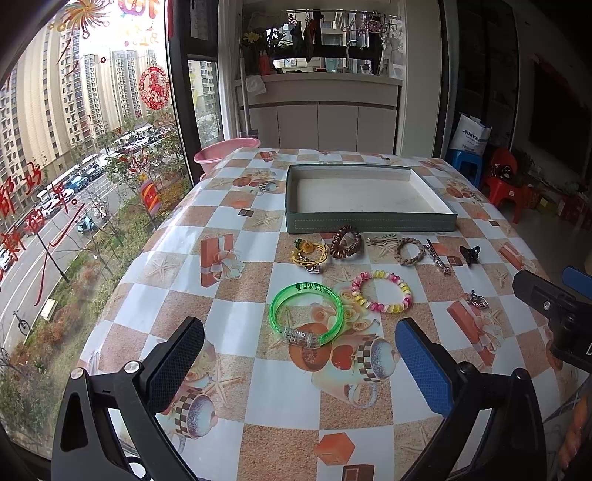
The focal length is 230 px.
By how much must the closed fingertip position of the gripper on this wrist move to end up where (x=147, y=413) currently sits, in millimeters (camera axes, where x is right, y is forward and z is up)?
(-44, -88, -12)

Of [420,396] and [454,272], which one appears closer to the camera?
[420,396]

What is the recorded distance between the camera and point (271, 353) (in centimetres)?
20.6

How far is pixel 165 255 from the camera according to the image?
302mm

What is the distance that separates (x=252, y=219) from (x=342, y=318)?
232 mm

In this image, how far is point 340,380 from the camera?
0.18m

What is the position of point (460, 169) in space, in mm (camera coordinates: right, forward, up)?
(1301, 1409, 675)

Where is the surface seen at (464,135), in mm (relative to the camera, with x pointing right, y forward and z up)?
(1257, 1211, 888)

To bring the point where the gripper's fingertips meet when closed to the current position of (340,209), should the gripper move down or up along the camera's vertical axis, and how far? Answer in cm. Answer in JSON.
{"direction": "up", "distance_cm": 11.1}

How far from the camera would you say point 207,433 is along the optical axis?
14.0cm

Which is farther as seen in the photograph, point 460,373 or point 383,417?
point 383,417

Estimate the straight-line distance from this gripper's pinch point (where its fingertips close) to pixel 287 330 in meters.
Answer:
0.09

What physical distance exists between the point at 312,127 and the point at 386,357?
64.76 inches

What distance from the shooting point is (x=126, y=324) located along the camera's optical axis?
209 mm

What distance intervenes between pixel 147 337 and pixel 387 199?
446 mm

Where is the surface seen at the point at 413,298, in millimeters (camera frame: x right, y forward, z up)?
(138, 244, -54)

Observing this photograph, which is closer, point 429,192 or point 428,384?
point 428,384

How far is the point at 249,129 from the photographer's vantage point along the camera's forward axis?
1447 mm

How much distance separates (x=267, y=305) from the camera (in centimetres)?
24.9

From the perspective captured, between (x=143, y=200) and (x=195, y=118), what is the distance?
603mm

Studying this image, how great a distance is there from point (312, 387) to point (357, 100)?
168.0cm

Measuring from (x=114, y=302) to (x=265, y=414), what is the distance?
0.25m

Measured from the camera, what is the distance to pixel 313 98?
1.33 meters

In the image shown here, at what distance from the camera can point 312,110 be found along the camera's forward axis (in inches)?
54.86

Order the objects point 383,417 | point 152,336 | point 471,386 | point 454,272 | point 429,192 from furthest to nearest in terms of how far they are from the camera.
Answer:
point 429,192
point 454,272
point 152,336
point 383,417
point 471,386

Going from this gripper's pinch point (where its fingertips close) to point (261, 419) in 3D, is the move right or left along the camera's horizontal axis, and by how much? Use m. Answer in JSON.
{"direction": "left", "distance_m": 0.032}

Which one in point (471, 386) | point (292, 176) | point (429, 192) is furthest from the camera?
point (292, 176)
